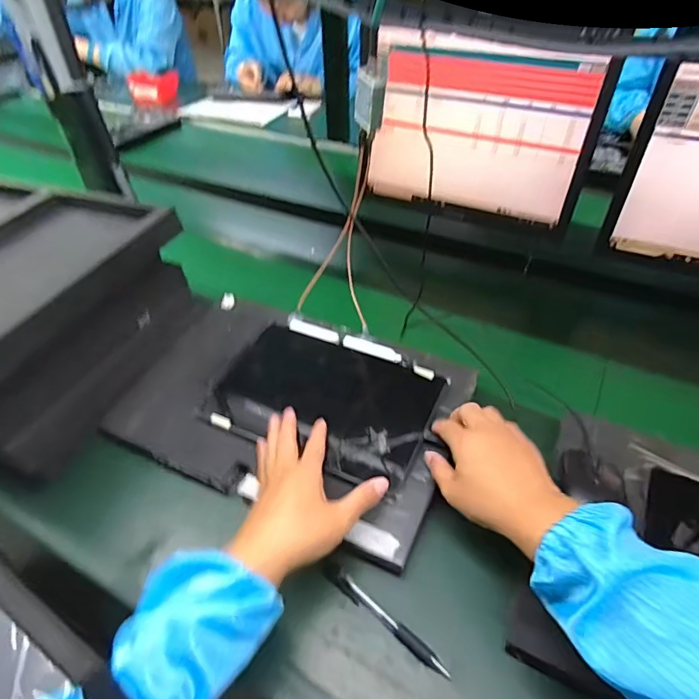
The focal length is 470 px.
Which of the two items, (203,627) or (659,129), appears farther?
(659,129)

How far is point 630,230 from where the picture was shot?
0.68m

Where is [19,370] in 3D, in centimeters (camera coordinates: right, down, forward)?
(-32.0, 2.0, 45.4)

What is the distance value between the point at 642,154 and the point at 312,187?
97.5 cm

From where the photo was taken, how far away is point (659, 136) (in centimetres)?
58.8

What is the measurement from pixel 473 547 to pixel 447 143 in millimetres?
576

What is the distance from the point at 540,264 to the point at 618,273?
0.12 metres

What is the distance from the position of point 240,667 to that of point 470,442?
254 mm

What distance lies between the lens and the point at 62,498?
1.689ft

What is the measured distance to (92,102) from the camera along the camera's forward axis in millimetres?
579

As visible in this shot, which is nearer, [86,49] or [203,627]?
[203,627]

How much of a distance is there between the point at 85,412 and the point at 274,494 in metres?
0.28

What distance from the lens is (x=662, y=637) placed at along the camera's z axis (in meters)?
0.29

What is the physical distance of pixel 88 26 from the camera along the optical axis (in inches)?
63.32

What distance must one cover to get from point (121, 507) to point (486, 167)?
0.68m

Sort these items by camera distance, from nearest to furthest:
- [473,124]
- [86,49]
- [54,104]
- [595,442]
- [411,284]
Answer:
[595,442] → [54,104] → [473,124] → [411,284] → [86,49]

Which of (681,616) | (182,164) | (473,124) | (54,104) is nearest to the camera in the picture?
(681,616)

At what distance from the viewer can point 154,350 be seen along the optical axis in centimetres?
62.1

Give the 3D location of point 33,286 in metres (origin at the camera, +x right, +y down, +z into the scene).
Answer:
(-0.391, -0.078, 0.579)

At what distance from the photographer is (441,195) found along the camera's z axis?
787mm

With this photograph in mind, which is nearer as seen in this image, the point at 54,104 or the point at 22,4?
the point at 22,4

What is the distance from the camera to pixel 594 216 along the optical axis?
0.71 m

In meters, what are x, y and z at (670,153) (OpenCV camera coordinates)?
(0.407, -0.249, 0.594)
